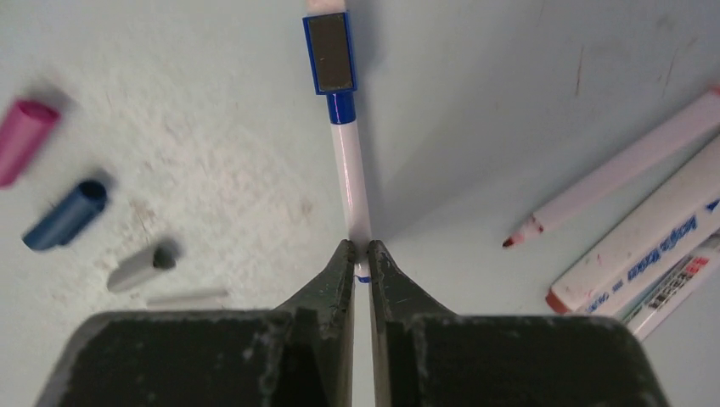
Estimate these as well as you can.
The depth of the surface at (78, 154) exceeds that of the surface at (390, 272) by 4 centimetres.
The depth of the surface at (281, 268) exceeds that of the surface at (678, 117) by 4 centimetres.
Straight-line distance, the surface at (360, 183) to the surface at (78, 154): 11 centimetres.
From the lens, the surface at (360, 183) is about 14 centimetres away.
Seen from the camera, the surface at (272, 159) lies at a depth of 14 centimetres.
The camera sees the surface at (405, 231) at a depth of 15 centimetres.
